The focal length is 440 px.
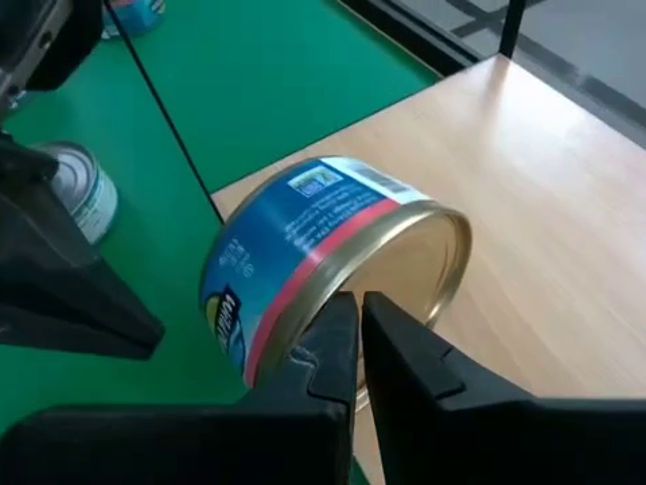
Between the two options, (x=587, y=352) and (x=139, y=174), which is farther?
(x=139, y=174)

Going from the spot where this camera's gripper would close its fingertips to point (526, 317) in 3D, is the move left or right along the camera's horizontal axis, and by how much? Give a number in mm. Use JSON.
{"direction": "right", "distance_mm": 71}

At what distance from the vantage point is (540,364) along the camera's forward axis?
0.16 meters

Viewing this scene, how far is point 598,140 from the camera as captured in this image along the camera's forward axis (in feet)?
0.71

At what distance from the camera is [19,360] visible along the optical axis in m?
0.24

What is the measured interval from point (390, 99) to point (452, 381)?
0.964ft

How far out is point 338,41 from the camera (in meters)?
0.38

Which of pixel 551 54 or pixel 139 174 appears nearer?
pixel 139 174

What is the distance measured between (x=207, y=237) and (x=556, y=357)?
200mm

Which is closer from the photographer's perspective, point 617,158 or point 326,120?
point 617,158

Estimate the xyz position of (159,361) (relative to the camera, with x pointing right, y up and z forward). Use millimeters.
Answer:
(-87, -64, 232)

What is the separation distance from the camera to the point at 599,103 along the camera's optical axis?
147.9 cm

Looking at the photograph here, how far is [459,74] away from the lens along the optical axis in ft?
0.84

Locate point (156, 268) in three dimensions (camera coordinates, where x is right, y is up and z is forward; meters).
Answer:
(-0.101, -0.016, 0.266)

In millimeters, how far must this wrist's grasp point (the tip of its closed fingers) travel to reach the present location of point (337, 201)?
29

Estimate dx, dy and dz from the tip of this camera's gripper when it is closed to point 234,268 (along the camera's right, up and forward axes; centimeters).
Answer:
(-3.3, 1.1, 0.4)

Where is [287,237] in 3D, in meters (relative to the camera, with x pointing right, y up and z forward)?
(-0.009, 0.001, 0.108)

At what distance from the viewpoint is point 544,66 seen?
161.7 cm

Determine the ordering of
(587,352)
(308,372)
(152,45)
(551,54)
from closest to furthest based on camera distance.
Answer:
1. (308,372)
2. (587,352)
3. (152,45)
4. (551,54)

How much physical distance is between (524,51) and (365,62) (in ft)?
5.34

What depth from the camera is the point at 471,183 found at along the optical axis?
0.21 metres

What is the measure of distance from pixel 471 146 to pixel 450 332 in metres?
0.10

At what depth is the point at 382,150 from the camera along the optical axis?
233 mm

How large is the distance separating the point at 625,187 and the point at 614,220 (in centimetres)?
2.0

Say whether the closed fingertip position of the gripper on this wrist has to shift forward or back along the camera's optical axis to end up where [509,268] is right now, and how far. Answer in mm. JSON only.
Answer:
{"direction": "forward", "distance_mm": 76}

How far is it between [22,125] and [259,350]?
37.0cm

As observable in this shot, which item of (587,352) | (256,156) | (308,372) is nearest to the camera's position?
(308,372)
